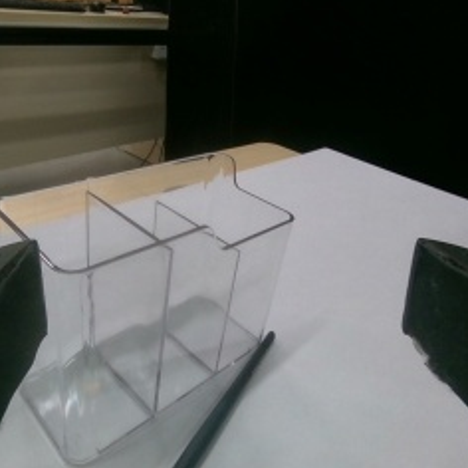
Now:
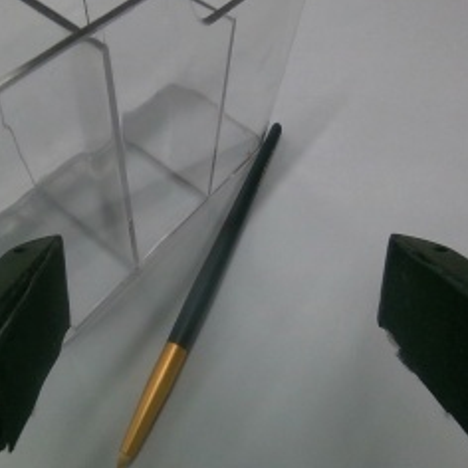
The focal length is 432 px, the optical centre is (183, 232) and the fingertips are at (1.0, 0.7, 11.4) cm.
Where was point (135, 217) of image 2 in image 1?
[162, 376]
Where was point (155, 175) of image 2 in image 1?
[177, 352]
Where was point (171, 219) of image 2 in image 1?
[185, 384]
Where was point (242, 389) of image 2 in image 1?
out of view
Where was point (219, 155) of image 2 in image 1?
[224, 346]
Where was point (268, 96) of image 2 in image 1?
[262, 310]
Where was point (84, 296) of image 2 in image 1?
[109, 430]
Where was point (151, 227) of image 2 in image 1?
[170, 387]
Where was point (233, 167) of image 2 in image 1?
[234, 357]
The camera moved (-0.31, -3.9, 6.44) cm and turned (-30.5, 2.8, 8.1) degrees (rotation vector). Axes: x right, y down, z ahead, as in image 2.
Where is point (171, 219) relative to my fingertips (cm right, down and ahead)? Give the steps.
Same point in image 1: (185, 384)
Lens distortion: small
With the camera's turn undone = (185, 384) rotated by (30.5, -2.8, -8.1) degrees = (168, 148)
Shift in y = 148 - 219 = -71 px
Pixels from centre = 148 - 232 = -84 px
Depth = (focal length * move down - pixels from centre * move ahead) / shift = (432 * (-3.9) - (-84) * 6.44) / (-71) = (-1684.8 - (-540.96)) / (-71) = -1143.84 / (-71) = 16.1 cm
Right of the camera = (x - centre x) * depth / focal length = (171 - 183) * 16.1 / 432 = -0.4 cm
Down from the camera = (y - centre y) * depth / focal length = (219 - 232) * 16.1 / 432 = -0.5 cm
From the fingertips = (right, down, depth) - fingertips = (-0.4, -0.5, 16.1) - (1.0, 0.7, 11.4) = (-1.4, -1.2, 4.7) cm
Between the fingers? no
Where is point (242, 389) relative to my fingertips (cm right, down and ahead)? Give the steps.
Same point in image 1: out of view, so can't triangulate
Estimated depth ~ 14.0 cm
Right of the camera = (x - centre x) * depth / focal length = (242 - 183) * 14.0 / 432 = 1.9 cm
Down from the camera = (y - centre y) * depth / focal length = (389 - 232) * 14.0 / 432 = 5.1 cm
From the fingertips = (right, down, depth) - fingertips = (1.9, 5.1, 14.0) - (1.0, 0.7, 11.4) = (0.9, 4.4, 2.6) cm
Between the fingers? no
